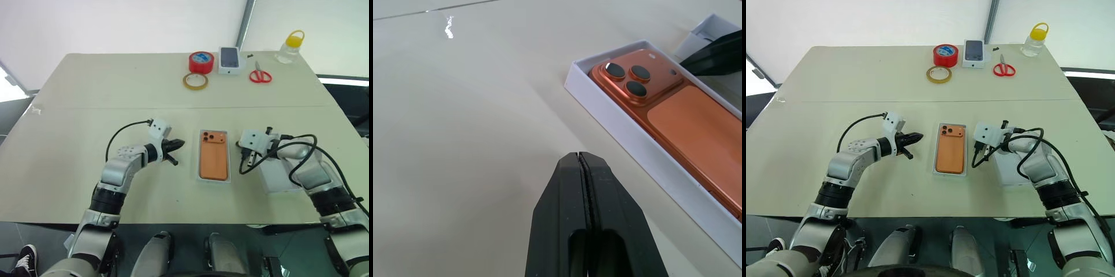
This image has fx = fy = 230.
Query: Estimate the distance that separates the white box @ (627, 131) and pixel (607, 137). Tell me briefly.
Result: Straight line: 0.5 in.
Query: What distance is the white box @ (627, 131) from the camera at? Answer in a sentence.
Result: It's about 5.3 in away.
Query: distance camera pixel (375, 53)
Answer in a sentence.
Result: I'd estimate 5.3 in.
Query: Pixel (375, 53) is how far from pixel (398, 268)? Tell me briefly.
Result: Approximately 4.8 in.
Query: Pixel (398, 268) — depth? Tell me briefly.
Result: Roughly 3.1 in.
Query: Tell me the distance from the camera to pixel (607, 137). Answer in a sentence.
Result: I'd say 5.7 in.
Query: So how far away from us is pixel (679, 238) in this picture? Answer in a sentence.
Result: The camera is 4.5 in from pixel (679, 238).
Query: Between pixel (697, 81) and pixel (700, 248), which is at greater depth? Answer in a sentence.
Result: It's pixel (697, 81).
